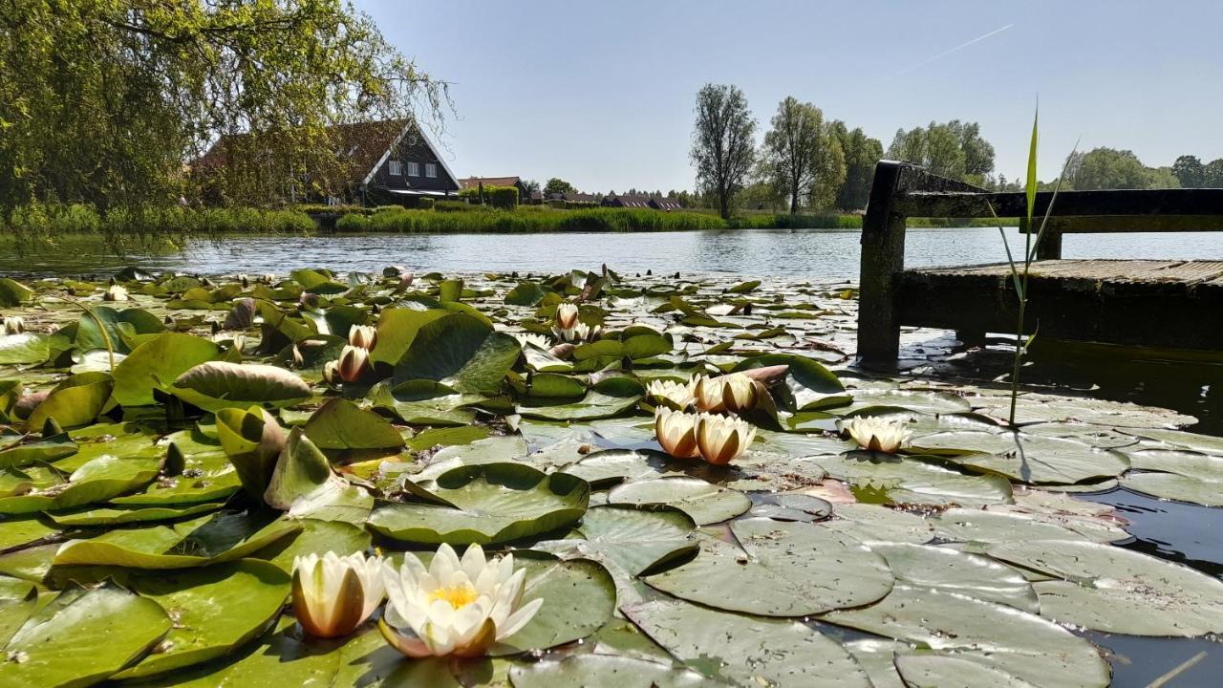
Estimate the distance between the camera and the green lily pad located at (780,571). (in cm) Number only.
69.5

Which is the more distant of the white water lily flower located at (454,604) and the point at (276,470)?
point at (276,470)

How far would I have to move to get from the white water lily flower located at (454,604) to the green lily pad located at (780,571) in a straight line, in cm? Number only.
27.9

